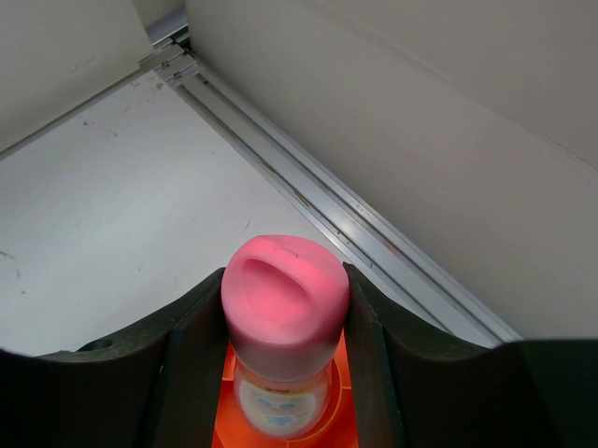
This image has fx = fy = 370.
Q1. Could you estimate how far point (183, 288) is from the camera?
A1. 36.2 cm

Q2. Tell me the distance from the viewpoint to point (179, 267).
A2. 37.2 cm

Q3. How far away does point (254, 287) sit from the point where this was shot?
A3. 11.9 cm

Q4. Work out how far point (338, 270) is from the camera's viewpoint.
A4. 12.7 cm

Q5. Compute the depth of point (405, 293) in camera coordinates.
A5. 37.9 cm

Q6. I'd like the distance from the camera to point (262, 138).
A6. 46.2 cm

